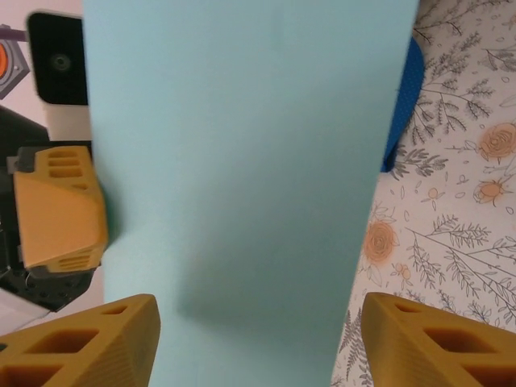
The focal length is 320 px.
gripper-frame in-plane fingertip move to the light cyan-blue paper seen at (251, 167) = 0.2 centimetres to the left, then 4.0 centimetres up
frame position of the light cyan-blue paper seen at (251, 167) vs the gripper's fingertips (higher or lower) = higher
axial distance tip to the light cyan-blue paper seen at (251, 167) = 1.2 centimetres
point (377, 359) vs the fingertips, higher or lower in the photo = lower
